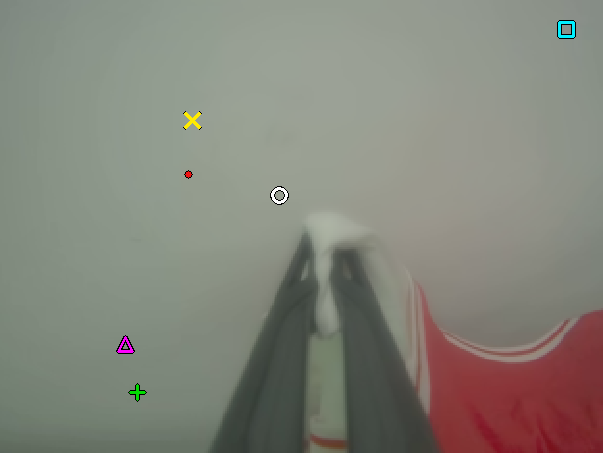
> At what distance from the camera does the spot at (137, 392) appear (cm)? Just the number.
34.3
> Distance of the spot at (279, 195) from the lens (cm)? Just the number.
25.9
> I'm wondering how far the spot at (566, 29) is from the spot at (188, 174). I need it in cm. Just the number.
32.6
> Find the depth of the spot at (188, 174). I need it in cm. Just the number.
25.3
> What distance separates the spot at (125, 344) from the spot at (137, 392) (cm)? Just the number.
6.5
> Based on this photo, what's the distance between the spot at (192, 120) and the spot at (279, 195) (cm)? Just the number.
8.5
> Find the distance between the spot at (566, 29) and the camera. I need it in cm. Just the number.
21.2
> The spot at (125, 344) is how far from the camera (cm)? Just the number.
31.8
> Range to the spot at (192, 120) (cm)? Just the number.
23.8
